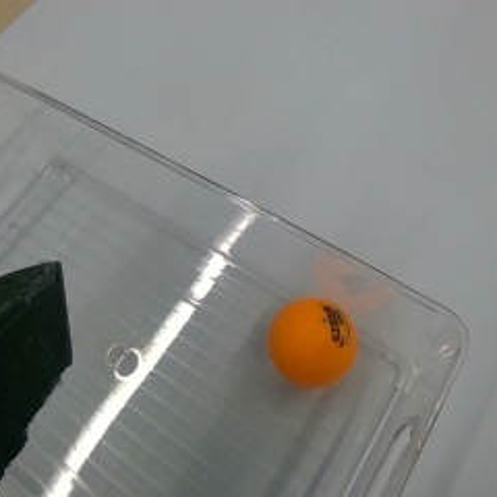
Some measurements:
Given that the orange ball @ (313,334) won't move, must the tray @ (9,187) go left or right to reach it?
Right.
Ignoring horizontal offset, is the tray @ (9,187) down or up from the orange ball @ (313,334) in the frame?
Up.
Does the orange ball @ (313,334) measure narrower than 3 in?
Yes.
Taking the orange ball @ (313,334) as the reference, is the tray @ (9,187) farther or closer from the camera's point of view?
Farther.
